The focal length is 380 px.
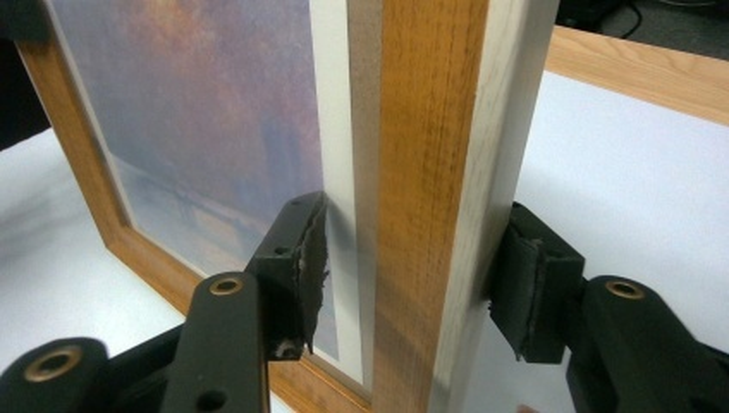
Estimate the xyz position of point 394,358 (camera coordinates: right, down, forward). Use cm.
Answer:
(0.8, 3.9, 9.6)

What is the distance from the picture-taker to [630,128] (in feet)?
0.764

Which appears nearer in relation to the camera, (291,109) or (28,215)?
(291,109)

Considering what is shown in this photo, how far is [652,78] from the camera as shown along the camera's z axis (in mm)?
284

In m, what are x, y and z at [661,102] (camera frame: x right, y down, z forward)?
(0.212, -0.074, 0.265)

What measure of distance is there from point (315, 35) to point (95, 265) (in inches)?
10.56

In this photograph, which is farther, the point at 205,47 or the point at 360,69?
the point at 205,47

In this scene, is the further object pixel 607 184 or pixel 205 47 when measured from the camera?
pixel 607 184

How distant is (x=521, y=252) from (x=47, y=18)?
22.4 cm

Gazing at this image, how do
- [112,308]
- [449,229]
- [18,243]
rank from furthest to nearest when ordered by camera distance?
1. [18,243]
2. [112,308]
3. [449,229]

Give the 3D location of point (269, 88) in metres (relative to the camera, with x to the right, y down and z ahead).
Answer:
(-0.024, -0.030, 0.095)

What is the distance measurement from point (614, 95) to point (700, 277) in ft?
0.467

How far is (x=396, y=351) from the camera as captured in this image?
0.311 feet

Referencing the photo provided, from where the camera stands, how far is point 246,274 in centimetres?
7.0

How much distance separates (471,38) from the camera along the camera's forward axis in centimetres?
5.8

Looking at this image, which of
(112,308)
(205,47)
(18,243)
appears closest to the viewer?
(205,47)

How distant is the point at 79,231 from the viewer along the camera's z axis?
29.3 cm

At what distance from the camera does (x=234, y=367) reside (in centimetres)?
5.1

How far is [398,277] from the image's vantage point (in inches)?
3.40

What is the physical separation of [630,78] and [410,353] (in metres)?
0.310

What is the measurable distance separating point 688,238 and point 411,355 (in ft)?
0.558

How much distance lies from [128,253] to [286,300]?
21.1cm

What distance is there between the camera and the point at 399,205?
0.260 ft
